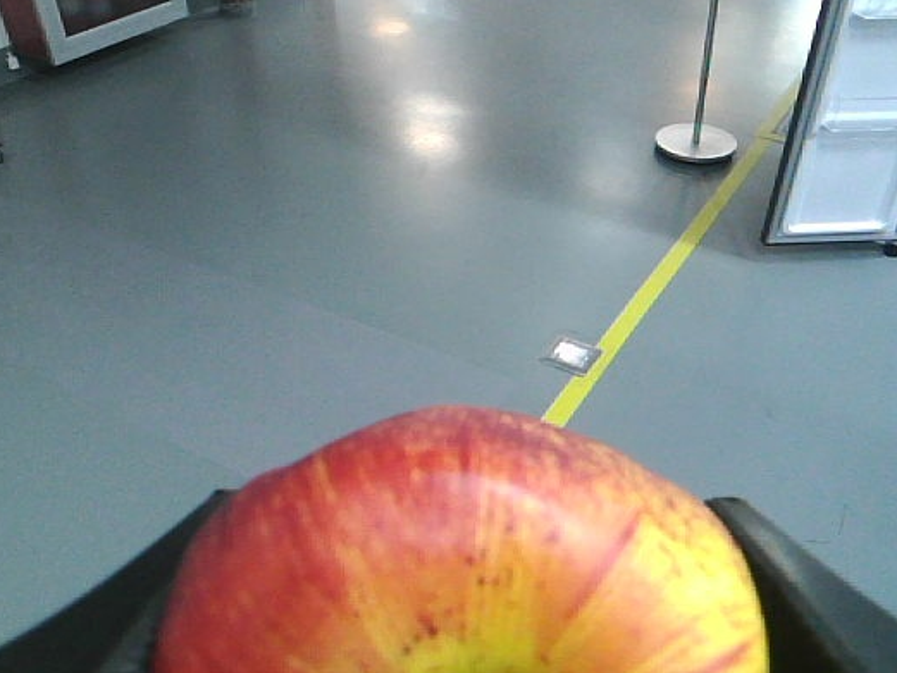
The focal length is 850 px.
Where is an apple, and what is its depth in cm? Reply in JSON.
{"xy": [463, 594], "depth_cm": 8.4}
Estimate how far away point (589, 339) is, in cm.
204.4
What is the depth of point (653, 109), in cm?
319.4
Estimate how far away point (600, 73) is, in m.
3.481
